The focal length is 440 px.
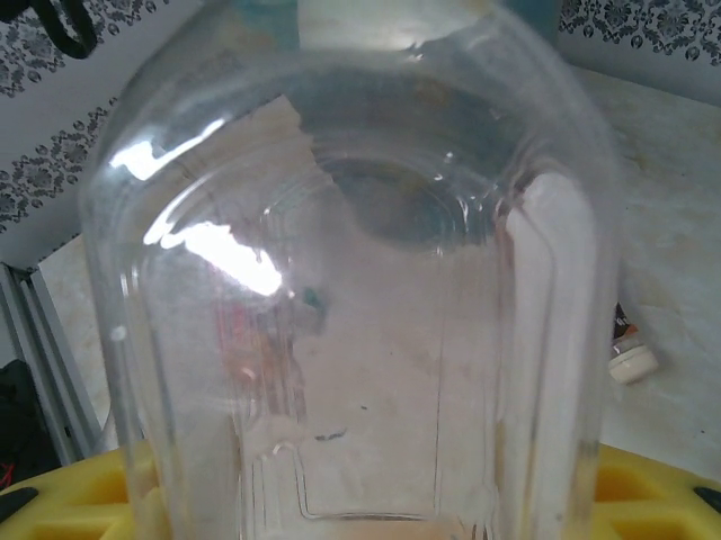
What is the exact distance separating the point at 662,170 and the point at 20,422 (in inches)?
27.64

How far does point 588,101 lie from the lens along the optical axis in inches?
20.77

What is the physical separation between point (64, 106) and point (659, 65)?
75.6cm

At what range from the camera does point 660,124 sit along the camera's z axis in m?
0.479

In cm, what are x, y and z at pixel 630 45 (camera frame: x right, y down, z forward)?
(31.4, -26.8, 51.1)

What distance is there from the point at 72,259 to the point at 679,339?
0.712 m

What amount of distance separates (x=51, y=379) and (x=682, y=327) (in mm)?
631

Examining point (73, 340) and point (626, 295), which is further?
point (73, 340)

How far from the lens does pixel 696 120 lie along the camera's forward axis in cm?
46.8

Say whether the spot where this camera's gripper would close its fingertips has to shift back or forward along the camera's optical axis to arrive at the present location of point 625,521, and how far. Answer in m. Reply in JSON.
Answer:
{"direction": "back", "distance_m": 0.037}

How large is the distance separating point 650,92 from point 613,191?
0.163 m

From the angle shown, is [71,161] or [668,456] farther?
[71,161]

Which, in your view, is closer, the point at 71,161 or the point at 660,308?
the point at 660,308

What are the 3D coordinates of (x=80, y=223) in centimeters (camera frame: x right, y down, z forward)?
(-44.5, -8.2, 69.8)

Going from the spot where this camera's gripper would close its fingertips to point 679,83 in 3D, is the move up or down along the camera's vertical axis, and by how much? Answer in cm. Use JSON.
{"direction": "up", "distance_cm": 25.3}

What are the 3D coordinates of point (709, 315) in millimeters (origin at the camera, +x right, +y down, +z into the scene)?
(282, 33, 354)

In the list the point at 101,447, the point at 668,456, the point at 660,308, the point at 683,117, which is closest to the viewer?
the point at 668,456

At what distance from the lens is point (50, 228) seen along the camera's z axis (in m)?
0.673

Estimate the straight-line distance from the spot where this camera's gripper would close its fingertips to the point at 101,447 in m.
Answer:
0.440

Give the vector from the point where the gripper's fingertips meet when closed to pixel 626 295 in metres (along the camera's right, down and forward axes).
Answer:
(0.230, -0.017, 0.288)

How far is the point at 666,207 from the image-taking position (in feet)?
1.378

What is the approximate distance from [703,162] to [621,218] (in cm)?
10.8

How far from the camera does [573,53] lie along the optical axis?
568mm

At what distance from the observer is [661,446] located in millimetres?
312

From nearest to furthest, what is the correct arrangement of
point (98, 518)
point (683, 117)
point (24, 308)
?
point (98, 518), point (683, 117), point (24, 308)

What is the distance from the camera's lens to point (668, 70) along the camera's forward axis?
19.57 inches

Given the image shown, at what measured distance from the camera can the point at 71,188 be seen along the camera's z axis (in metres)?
0.663
